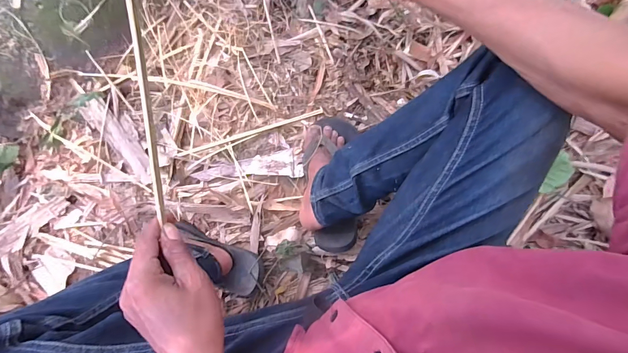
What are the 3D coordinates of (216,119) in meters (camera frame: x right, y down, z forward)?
(-0.202, -0.118, 0.688)

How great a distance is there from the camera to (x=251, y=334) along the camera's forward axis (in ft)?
1.185

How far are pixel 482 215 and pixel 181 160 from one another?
0.556 m

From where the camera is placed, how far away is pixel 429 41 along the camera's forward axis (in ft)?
2.170

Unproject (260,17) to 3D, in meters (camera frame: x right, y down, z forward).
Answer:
(-0.120, -0.357, 0.746)

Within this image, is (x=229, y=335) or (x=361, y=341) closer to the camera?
(x=361, y=341)

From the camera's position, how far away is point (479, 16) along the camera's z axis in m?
0.284

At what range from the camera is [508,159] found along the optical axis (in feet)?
1.143

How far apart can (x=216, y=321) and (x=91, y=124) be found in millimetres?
603

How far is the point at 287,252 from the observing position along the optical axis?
58.2 cm

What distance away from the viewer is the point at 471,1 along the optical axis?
28.1 cm

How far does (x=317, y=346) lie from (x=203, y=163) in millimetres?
474

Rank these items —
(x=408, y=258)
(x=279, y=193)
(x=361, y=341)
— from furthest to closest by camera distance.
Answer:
(x=279, y=193) > (x=408, y=258) > (x=361, y=341)

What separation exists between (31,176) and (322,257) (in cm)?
65.8

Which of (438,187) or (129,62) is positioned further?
(129,62)

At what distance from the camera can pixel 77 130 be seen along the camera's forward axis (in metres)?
0.694

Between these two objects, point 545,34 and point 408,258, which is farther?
point 408,258

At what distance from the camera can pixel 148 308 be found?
0.250 metres

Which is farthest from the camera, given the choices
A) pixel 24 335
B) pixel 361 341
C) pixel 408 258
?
pixel 408 258

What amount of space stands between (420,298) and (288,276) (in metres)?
0.445

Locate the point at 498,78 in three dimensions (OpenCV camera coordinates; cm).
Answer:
(18.8, -10.0, 33.9)

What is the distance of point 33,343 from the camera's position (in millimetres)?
283

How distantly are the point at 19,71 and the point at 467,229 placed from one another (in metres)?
0.837
